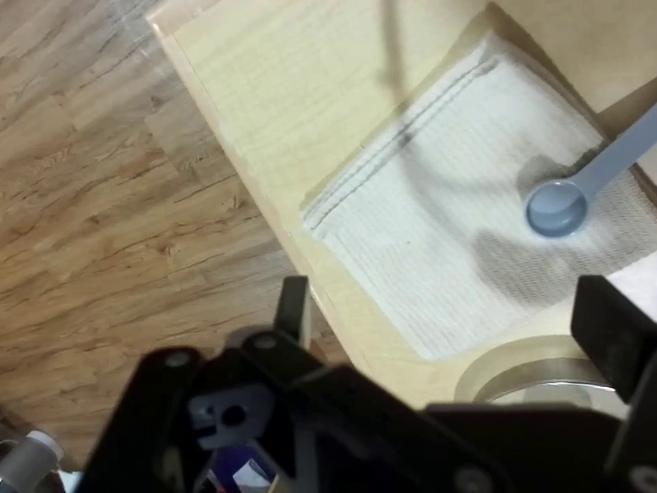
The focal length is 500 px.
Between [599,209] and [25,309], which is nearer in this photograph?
[599,209]

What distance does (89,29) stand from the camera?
1427 mm

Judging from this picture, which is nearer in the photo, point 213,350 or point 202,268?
point 202,268

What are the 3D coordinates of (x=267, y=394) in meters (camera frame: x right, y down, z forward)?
(-0.013, 0.032, 0.110)

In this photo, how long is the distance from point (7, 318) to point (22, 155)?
1020 mm

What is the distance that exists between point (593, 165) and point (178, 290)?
174.4cm

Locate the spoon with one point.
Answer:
[628,146]

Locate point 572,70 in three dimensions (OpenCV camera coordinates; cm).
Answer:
(15.3, -11.0, 30.8)

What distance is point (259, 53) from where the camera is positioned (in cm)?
37.7

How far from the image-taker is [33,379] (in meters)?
2.670

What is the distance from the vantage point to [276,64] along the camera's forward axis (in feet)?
1.235

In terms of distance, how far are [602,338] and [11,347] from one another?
2.990 meters

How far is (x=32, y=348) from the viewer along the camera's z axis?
2502mm

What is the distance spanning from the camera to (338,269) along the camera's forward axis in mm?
451

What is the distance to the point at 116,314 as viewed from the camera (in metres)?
2.107

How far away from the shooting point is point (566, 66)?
1.010 feet

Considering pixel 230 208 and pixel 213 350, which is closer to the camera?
pixel 230 208

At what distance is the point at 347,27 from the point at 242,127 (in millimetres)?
121
